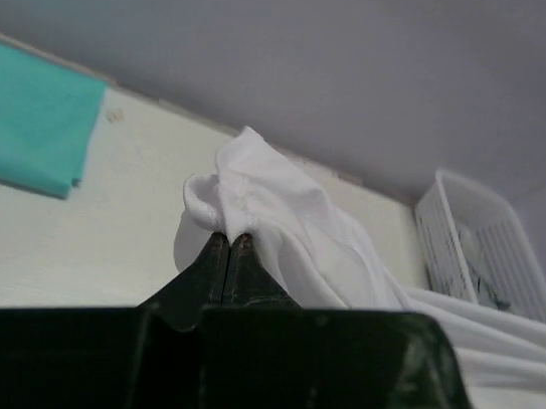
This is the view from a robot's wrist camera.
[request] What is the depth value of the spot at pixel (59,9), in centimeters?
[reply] 54cm
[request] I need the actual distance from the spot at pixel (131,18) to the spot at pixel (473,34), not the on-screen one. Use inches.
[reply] 20in
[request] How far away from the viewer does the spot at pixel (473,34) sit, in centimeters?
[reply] 60cm
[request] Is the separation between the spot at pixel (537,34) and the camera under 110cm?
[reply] yes
